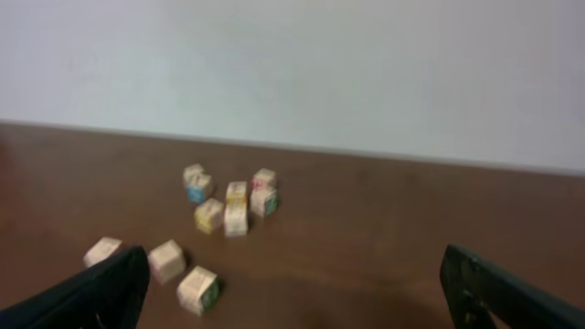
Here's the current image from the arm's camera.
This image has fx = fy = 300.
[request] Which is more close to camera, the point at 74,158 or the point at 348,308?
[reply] the point at 348,308
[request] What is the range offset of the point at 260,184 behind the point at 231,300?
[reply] about 6.1 inches
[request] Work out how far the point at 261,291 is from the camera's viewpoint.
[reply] about 13.8 inches
